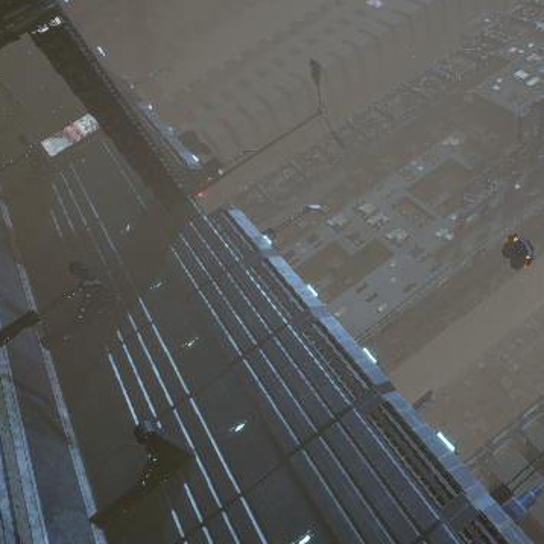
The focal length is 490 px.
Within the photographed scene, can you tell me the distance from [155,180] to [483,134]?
34468 mm

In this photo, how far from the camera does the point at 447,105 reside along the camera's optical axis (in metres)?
52.6

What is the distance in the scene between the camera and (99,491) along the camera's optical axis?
78.1 feet

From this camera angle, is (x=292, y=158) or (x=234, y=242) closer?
(x=234, y=242)

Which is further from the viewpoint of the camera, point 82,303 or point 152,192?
point 152,192

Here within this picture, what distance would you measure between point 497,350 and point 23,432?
178ft

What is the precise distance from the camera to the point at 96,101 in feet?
96.5

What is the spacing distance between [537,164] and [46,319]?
132 feet

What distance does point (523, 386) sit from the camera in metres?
53.6

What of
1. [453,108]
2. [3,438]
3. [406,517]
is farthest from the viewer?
[453,108]

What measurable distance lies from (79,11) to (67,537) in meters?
65.4

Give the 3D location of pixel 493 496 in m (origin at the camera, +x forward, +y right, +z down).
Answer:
(18.90, 9.42, 9.57)

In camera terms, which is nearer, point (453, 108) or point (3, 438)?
point (3, 438)

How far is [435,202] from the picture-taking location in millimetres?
47767

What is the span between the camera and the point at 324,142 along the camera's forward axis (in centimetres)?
5346

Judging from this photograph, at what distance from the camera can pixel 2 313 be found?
29210 millimetres

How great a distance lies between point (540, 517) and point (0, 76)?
68870 millimetres

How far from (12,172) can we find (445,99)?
42.7 meters

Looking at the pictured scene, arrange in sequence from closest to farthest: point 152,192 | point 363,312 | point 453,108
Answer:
point 152,192 < point 363,312 < point 453,108

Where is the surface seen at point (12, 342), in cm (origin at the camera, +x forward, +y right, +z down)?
(2785, -1312, 381)

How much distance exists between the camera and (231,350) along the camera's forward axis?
25.7m

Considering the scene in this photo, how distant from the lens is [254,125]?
6919 cm

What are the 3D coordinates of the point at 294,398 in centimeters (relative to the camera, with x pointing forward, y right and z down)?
(2254, 116, 597)
